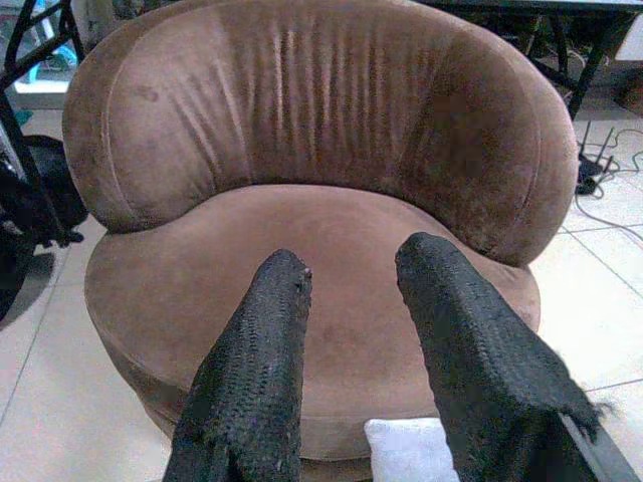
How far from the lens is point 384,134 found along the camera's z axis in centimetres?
84.0

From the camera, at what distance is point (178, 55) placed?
0.730 m

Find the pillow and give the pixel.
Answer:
(408, 451)

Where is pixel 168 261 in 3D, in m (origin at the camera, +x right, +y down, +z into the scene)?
(-0.251, 0.034, 0.659)

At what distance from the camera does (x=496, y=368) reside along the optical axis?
60 millimetres

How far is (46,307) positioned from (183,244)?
63.4cm

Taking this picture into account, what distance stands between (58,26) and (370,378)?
1449 millimetres

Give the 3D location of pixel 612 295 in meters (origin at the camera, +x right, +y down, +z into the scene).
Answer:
(0.871, 0.167, 1.237)

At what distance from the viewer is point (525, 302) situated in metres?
0.678

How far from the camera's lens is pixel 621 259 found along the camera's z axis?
53.93 inches

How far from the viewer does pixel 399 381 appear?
0.544 metres

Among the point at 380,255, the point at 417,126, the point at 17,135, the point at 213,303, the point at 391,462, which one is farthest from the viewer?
the point at 17,135

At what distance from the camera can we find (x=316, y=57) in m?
0.811

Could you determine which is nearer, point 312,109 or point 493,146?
point 493,146

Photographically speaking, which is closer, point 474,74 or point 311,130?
point 474,74

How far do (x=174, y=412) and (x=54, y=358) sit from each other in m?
0.532

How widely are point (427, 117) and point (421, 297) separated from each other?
2.550ft

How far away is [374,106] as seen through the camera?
826mm
